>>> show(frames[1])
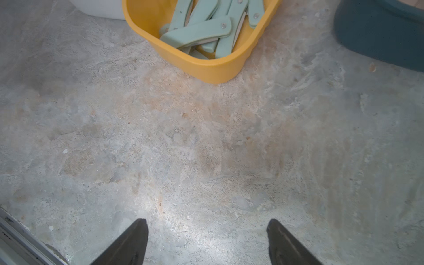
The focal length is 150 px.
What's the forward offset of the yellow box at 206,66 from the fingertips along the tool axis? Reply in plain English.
The yellow box at 206,66: 104 mm.
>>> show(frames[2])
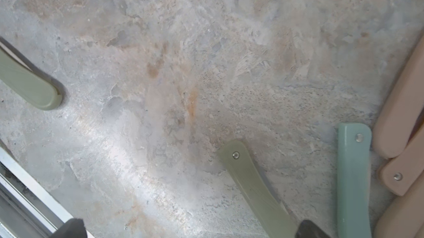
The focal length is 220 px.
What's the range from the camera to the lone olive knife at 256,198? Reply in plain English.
That's 174 mm.
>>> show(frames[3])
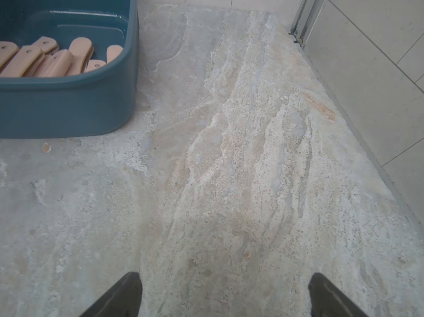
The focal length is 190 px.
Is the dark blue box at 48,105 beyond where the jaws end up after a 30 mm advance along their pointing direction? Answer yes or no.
Yes
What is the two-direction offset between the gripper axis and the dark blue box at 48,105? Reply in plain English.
Go 132 mm left and 67 mm up.
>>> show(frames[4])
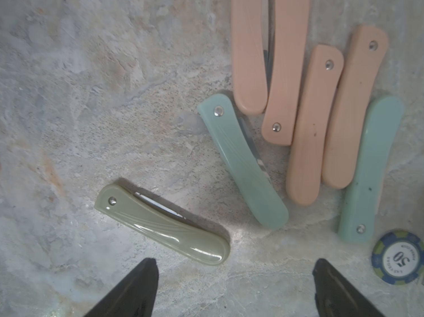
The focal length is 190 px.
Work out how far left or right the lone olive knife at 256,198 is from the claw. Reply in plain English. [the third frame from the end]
53 mm right.
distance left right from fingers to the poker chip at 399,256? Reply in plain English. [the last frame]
That's 124 mm right.
